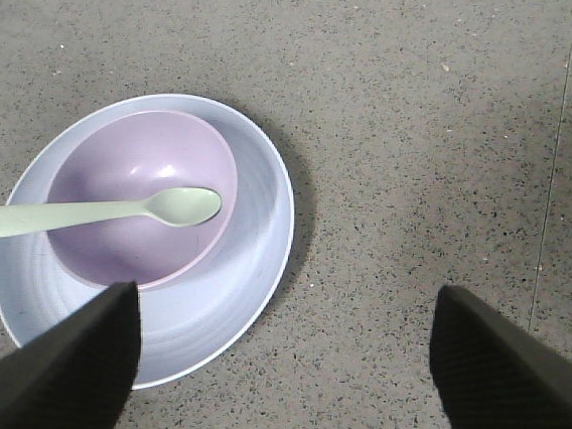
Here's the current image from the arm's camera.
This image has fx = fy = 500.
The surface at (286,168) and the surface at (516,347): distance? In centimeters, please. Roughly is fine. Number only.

32

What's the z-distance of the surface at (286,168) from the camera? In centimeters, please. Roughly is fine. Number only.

40

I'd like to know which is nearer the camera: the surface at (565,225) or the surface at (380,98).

surface at (565,225)

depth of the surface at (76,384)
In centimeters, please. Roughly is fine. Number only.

9

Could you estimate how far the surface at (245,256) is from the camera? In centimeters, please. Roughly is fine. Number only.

36

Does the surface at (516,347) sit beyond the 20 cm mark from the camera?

no

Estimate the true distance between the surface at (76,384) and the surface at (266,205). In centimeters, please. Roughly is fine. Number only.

29

